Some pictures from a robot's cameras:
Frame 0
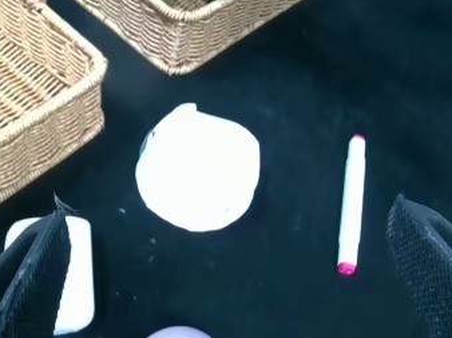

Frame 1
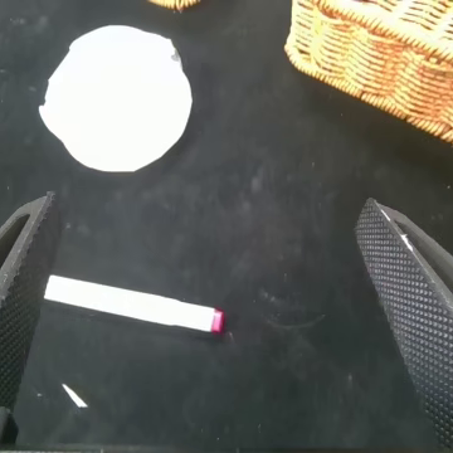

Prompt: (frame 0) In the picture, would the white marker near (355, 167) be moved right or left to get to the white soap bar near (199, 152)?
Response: Left.

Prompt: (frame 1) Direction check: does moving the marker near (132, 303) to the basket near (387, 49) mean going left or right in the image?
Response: Right.

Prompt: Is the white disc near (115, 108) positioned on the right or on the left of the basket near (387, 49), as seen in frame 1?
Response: Left.

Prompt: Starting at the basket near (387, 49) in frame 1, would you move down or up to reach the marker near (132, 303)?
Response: Down.

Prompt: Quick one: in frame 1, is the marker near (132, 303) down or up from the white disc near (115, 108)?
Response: Down.

